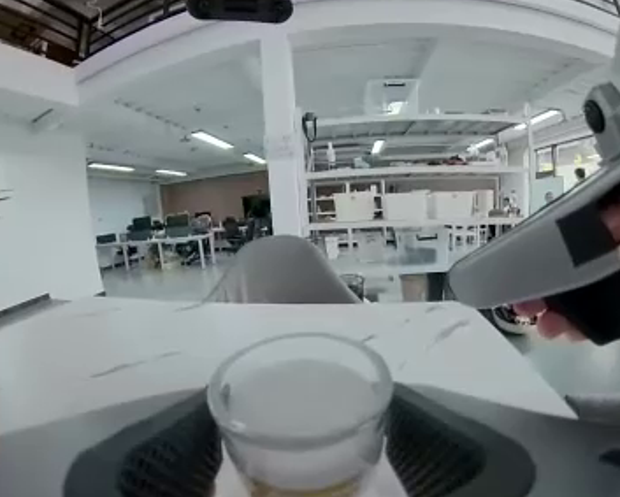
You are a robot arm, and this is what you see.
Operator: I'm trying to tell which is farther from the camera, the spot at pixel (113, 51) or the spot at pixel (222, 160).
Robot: the spot at pixel (222, 160)
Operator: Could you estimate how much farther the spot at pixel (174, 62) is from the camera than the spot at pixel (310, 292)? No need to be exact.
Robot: approximately 1.3 m
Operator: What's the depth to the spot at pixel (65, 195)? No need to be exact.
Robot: approximately 3.3 m
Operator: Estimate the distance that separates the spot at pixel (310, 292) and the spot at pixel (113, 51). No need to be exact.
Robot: approximately 3.2 m
